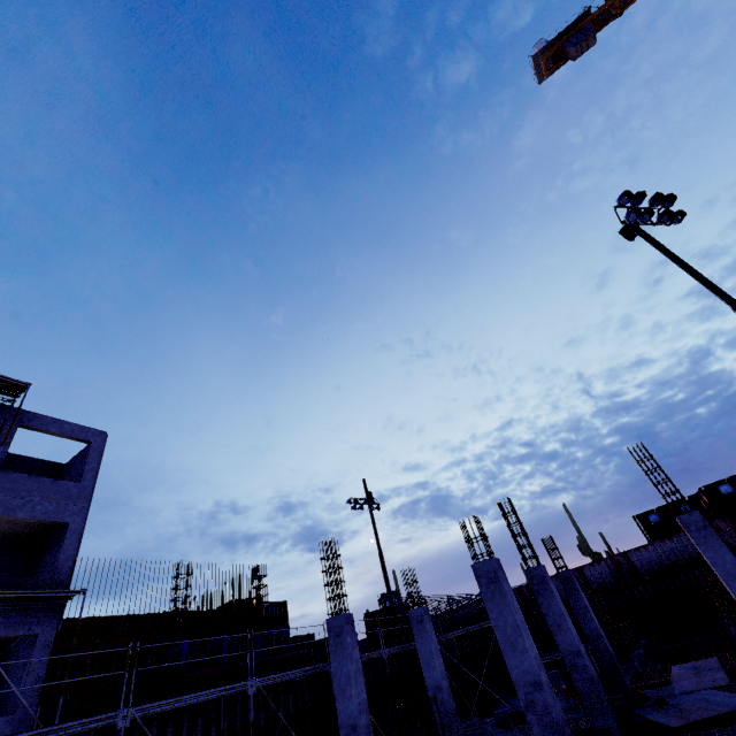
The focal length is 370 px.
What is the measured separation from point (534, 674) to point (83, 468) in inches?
780

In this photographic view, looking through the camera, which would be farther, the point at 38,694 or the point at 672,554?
the point at 672,554

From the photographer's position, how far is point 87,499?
16953 mm

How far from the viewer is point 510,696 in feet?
93.1

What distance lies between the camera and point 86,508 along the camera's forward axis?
54.9 ft

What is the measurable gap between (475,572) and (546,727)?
9.70ft

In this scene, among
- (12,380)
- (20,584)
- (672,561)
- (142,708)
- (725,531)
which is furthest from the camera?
(672,561)

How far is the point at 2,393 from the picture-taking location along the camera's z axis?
16141mm

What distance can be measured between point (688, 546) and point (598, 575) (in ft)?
24.1

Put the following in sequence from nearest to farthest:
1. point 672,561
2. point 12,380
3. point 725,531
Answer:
point 12,380 < point 725,531 < point 672,561

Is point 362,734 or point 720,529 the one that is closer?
point 362,734

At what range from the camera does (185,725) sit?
11.4 metres

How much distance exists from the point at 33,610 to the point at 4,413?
8210 millimetres

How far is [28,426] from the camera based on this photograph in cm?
1658

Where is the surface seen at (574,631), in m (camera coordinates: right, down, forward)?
(6.61, 8.45, 11.79)

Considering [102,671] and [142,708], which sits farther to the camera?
[102,671]

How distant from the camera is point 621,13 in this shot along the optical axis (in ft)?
131

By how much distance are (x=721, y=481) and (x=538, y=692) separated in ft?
122

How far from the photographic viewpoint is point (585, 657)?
11.3 metres

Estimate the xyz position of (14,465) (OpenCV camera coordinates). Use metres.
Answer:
(-17.97, 4.94, 18.70)

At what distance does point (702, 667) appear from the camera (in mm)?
13680

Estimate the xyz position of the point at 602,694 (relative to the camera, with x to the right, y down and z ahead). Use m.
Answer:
(6.80, 9.48, 10.70)

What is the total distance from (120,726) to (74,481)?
13.4m
